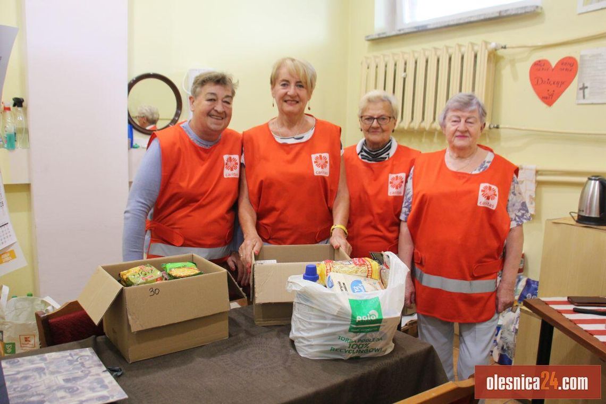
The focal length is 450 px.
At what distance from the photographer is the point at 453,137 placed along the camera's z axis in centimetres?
190

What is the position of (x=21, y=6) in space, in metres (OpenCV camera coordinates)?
(-1.52, -1.06, 2.41)

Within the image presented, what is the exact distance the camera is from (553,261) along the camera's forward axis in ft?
7.37

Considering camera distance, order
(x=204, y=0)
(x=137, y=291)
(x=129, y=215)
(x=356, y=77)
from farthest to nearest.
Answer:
(x=356, y=77) → (x=204, y=0) → (x=129, y=215) → (x=137, y=291)

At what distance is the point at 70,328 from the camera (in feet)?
4.67

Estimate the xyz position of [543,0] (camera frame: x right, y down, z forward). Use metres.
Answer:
(1.54, -1.29, 2.86)

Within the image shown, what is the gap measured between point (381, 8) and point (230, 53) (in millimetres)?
1408

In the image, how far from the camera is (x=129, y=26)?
2.84 meters

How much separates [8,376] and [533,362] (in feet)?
7.86

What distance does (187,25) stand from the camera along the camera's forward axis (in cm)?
310

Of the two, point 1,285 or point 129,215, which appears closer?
point 129,215

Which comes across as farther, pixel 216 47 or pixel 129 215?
pixel 216 47

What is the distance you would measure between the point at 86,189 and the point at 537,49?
2.93 m

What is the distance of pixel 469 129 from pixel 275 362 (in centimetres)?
128

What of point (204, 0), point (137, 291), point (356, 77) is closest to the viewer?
point (137, 291)

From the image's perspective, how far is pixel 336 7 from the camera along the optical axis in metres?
3.98

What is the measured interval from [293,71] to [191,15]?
1.67 m

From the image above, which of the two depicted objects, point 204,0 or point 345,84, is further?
point 345,84

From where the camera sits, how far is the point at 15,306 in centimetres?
234

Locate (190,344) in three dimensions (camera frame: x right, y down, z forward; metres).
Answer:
(-0.30, 0.37, 1.18)

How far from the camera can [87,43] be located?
8.29 feet

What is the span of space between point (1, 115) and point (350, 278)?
2.21 m

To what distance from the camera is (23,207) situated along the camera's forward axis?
8.34ft
